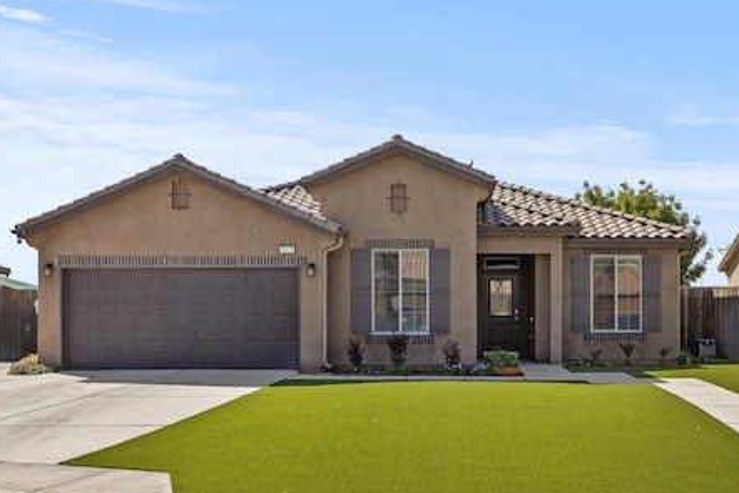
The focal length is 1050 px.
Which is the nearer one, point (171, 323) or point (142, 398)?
point (142, 398)

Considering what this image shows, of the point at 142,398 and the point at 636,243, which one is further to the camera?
the point at 636,243

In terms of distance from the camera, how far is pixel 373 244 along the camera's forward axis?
2307cm

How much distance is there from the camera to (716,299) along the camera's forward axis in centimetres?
2605

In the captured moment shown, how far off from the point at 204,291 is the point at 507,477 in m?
13.1

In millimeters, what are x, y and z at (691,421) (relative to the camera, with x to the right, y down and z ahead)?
(4079, 2226, 13361)

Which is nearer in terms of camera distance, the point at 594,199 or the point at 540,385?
the point at 540,385

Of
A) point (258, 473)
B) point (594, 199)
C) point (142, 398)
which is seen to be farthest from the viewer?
point (594, 199)

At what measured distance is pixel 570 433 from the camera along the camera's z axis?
41.3ft

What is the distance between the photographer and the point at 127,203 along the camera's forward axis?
74.7 ft

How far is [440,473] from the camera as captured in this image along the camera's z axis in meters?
10.8

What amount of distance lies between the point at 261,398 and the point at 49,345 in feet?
26.6

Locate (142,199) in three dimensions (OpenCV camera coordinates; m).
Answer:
(-4.91, -1.01, 22.73)

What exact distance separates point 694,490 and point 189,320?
14481mm

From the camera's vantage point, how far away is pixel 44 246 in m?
22.9

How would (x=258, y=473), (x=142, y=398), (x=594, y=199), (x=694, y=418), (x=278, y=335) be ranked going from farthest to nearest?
1. (x=594, y=199)
2. (x=278, y=335)
3. (x=142, y=398)
4. (x=694, y=418)
5. (x=258, y=473)

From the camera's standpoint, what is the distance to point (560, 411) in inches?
556

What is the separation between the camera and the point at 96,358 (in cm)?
2278

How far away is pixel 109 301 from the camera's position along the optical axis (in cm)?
2281

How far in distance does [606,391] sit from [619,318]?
27.4ft

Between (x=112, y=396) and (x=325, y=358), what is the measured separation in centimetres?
584

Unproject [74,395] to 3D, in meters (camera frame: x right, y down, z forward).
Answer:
(-5.07, 2.55, 17.94)

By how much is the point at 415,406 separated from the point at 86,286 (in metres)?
10.9
